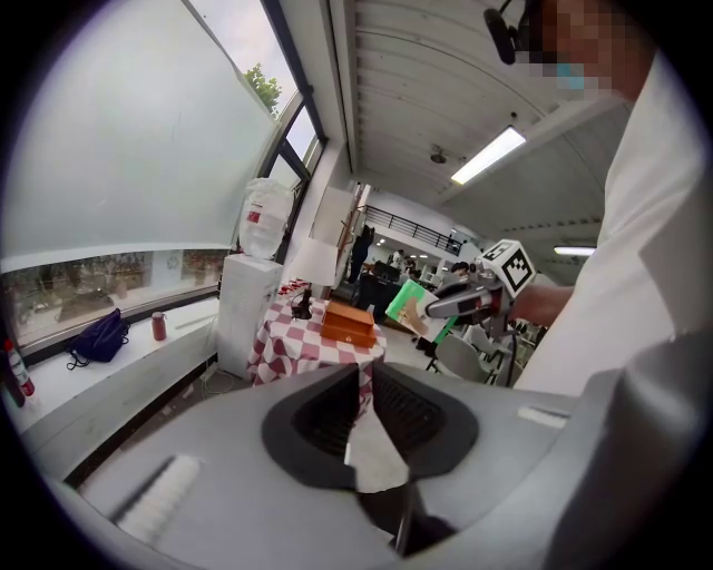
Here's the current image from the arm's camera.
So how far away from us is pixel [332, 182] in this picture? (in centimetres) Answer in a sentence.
I'd estimate 226.1 cm.
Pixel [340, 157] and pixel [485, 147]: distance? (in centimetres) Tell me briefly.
Estimated: 188.4 cm.
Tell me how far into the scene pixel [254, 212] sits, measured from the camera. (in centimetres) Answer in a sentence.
Pixel [254, 212] sits about 80.7 cm away.
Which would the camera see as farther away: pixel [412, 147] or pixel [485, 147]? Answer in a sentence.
Pixel [412, 147], it's more distant.
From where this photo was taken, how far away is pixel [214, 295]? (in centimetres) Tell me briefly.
Maybe 116.7 cm.
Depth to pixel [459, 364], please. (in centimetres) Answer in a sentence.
It's roughly 110.1 cm from the lens.
